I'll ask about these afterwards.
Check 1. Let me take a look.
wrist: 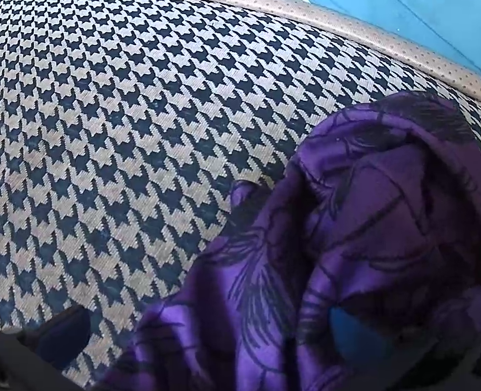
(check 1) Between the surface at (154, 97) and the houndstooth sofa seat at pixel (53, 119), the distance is 8 cm.
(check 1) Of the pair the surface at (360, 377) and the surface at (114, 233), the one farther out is the surface at (114, 233).
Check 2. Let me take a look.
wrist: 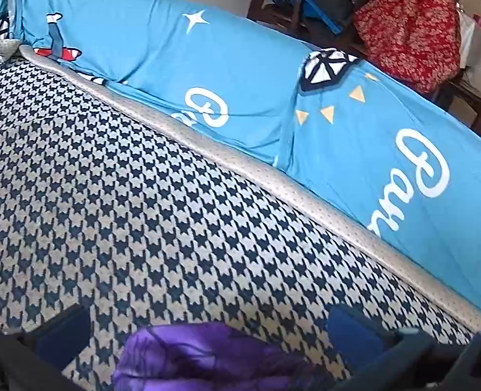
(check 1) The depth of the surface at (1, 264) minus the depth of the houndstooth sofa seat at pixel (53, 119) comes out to -7 cm.
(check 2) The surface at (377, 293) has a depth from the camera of 38 cm.
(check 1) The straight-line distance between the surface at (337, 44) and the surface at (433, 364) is 31 cm.
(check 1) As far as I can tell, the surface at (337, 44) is 33 cm from the camera.
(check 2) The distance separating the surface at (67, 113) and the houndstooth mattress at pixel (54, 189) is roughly 17 cm.
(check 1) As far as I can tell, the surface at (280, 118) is 26 cm from the camera.
